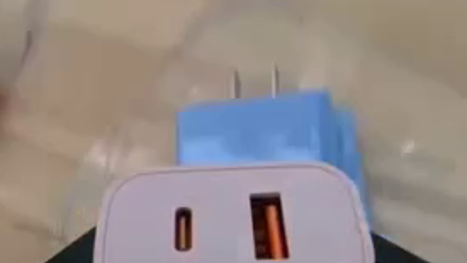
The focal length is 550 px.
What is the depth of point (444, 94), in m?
0.200
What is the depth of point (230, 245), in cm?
8.4
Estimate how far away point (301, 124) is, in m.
0.157
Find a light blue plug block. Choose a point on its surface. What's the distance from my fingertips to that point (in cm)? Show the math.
Where the fingertips would meet: at (234, 249), depth ~ 10.9 cm
Light blue plug block: at (279, 128), depth ~ 16.0 cm
Ahead = object depth - fingertip depth = 16.0 - 10.9 = 5.1 cm
Right of the fingertips ~ 1.8 cm
Down from the fingertips ~ -2.7 cm
Total distance = sqrt(ahead**2 + right**2 + down**2) = sqrt(5.1**2 + 1.8**2 + (-2.7)**2) = 6.0 cm
